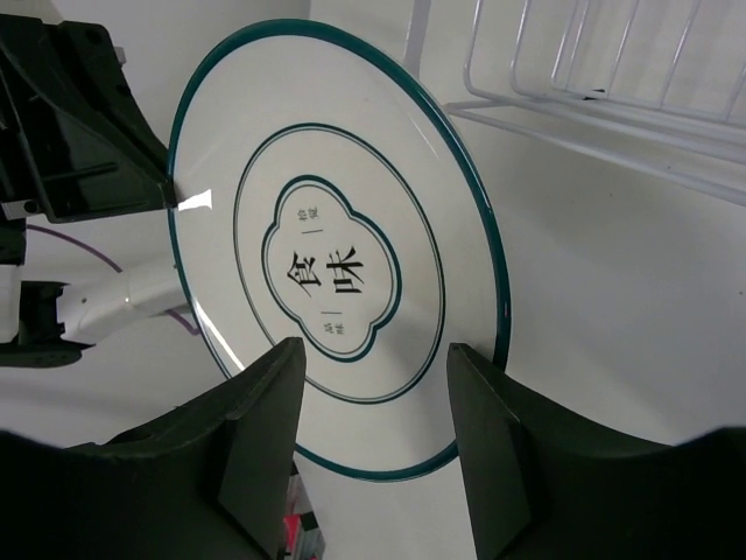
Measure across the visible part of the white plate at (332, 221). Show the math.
True span ≈ 16.7 cm
Edge pixels: (246, 28), (430, 470)
Span in the image = sqrt((430 - 246)^2 + (470 - 28)^2) = 479 px
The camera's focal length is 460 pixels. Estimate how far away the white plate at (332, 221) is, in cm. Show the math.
Depth = focal length * true span / span in the image = 460 * 16.7 / 479 = 16.0 cm
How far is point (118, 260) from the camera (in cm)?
82.5
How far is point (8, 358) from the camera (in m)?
0.499
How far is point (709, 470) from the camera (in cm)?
3.5
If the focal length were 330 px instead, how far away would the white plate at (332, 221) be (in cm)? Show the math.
Depth = focal length * true span / span in the image = 330 * 16.7 / 479 = 11.5 cm
